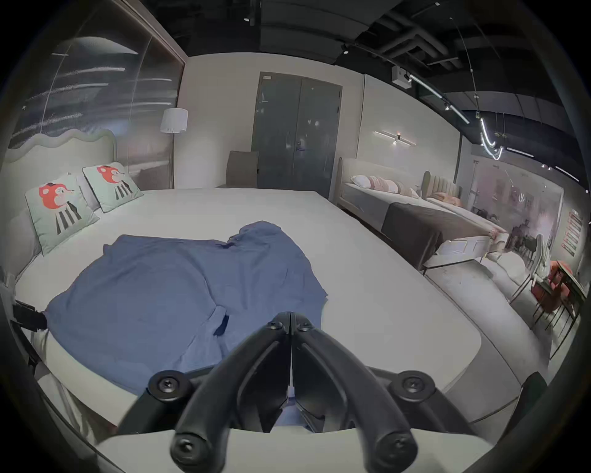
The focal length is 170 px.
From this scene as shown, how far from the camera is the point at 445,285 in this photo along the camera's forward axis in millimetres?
1233

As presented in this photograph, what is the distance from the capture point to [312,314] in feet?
0.97

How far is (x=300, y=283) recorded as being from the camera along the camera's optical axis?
370mm

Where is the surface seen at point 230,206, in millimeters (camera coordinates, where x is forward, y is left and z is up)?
(865, 338, 162)

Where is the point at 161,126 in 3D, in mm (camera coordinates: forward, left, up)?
(1495, 1706, 1413)

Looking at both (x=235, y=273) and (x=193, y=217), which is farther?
(x=193, y=217)

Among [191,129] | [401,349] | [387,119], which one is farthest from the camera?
[387,119]

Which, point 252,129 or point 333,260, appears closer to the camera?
point 333,260

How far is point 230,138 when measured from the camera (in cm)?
242.5

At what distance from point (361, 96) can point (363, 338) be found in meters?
3.73

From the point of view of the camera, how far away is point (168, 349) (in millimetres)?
185

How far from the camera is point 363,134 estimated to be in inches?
108.38

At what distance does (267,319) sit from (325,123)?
10.529ft

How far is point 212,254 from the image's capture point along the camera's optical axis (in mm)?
419

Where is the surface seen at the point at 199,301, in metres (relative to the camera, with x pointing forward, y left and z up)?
(0.280, 0.179, -0.119)

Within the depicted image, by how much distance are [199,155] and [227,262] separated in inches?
111.61

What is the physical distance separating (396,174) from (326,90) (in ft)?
6.85

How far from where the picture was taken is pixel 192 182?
2550 millimetres

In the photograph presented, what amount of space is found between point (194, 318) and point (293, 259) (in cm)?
27.3

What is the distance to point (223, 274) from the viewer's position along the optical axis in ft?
1.17

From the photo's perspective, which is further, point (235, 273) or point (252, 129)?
point (252, 129)

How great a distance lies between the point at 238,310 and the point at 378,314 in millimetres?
270

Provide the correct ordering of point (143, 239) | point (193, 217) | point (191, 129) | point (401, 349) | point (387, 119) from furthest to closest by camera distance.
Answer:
point (387, 119)
point (191, 129)
point (193, 217)
point (143, 239)
point (401, 349)
